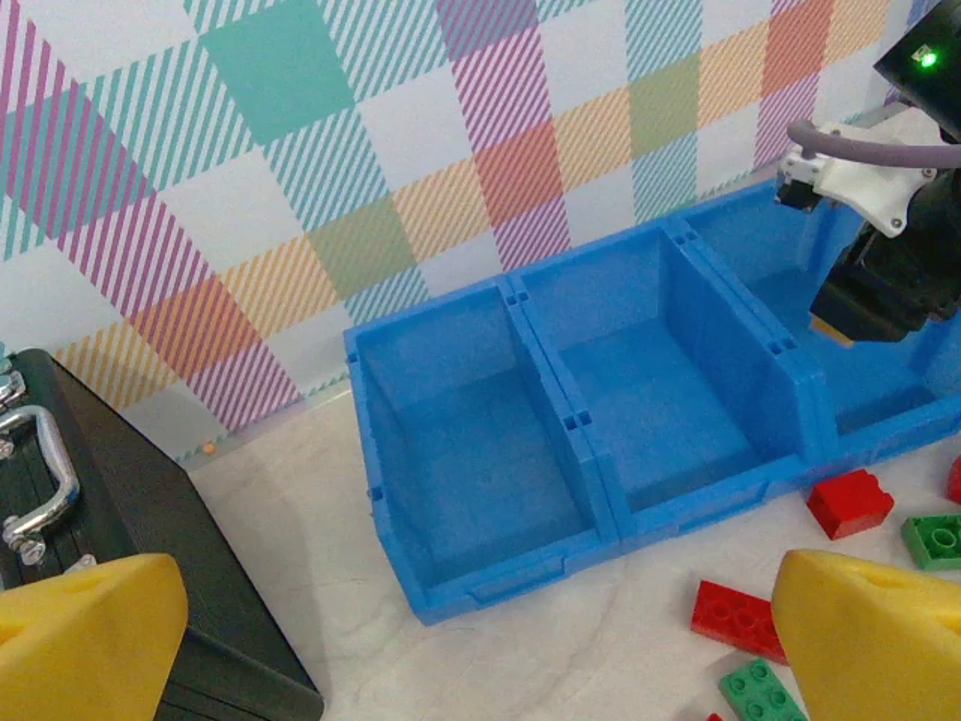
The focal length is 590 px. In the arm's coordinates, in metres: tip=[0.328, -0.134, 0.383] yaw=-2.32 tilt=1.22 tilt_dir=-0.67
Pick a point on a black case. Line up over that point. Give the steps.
Black case: at (143, 488)
Spot straight below the gripper: below the picture
Error right in the picture ≈ -0.279 m
Error up in the picture ≈ 0.177 m
Picture right, in the arm's axes = (cos(yaw), sin(yaw)) = (cos(-2.32), sin(-2.32)) = (-0.681, -0.732)
Picture up, in the arm's axes = (-sin(yaw), cos(yaw)) = (0.732, -0.681)
Move = error right · picture right + error up · picture up = -0.279 · (-0.681, -0.732) + 0.177 · (0.732, -0.681) = (0.320, 0.084) m
Goal = tip + move = (0.328, -0.134) + (0.320, 0.084) = (0.648, -0.050) m
Distance to move = √(0.320² + 0.084²) = 0.331 m
Already lined up (within 0.02 m)? 0.331 ≥ 0.02, so no
